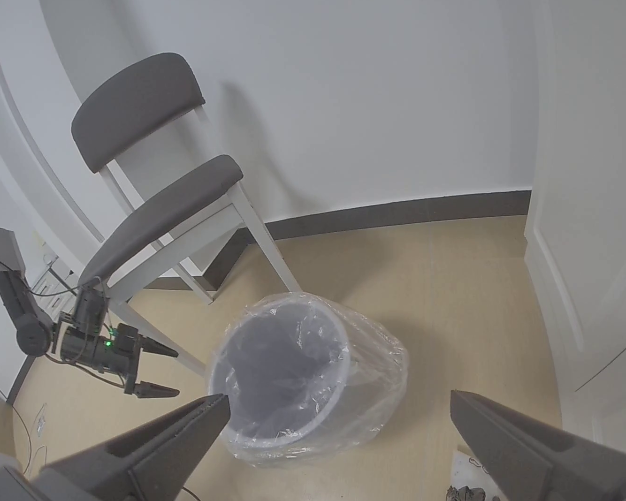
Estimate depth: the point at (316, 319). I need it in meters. 0.367 m
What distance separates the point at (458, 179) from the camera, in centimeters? 65.5 cm
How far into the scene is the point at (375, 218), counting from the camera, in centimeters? 84.4 cm
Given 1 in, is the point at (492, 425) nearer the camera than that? no
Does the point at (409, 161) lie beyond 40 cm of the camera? yes
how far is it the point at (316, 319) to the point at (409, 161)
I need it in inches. 22.1 in
